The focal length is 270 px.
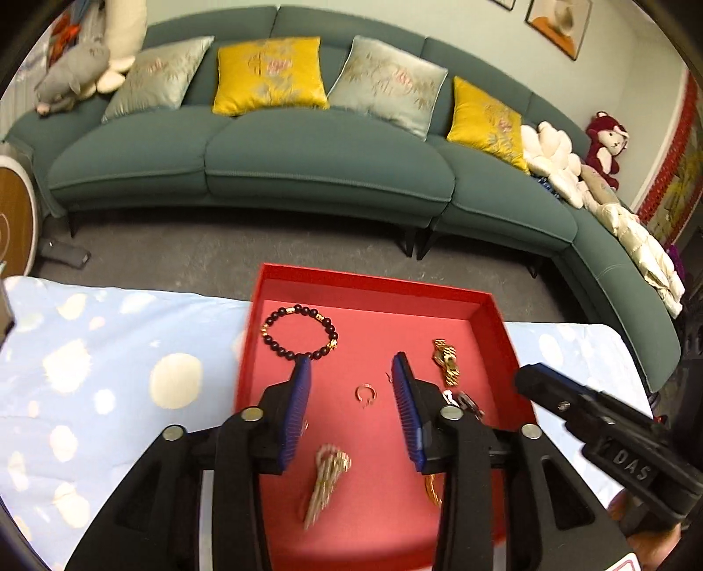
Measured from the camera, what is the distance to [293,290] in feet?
0.823

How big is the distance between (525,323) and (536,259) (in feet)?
3.573

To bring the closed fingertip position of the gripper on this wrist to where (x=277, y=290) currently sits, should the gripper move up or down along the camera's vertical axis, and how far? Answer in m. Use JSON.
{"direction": "up", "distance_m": 0.039}

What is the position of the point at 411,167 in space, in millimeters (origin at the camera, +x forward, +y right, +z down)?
(690, 164, -358)

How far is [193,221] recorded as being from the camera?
87.5 centimetres

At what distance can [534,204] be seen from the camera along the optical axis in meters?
0.802

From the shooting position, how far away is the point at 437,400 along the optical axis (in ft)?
0.291

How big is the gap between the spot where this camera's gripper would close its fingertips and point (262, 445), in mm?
68

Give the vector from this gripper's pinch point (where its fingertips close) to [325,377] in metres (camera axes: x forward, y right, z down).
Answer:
(0.095, -0.024, 0.035)

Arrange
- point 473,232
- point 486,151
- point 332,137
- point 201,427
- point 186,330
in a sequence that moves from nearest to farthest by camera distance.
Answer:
1. point 201,427
2. point 186,330
3. point 332,137
4. point 473,232
5. point 486,151

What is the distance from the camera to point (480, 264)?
1101 millimetres

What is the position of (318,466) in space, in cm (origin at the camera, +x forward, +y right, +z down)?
(17.0, -2.5, 12.6)

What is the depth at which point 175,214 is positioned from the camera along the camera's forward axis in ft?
2.878

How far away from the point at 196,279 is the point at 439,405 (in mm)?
810

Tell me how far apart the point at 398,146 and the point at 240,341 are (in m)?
0.737

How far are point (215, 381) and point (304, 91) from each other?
3.227 feet

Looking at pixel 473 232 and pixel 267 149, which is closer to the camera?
pixel 267 149

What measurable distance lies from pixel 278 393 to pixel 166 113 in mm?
1053

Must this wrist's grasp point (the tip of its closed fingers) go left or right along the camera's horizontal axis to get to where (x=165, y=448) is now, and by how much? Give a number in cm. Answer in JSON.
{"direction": "left", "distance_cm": 5.6}

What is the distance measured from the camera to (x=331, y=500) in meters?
0.158

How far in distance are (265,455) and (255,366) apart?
160 millimetres

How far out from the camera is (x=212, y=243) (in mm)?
827

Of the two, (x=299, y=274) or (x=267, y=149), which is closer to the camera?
(x=299, y=274)

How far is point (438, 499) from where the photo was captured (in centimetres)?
16.7

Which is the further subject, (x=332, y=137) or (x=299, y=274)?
(x=332, y=137)

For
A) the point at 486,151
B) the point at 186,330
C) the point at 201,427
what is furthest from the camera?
the point at 486,151

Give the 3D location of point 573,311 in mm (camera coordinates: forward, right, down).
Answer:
(1072, 1145, 82)
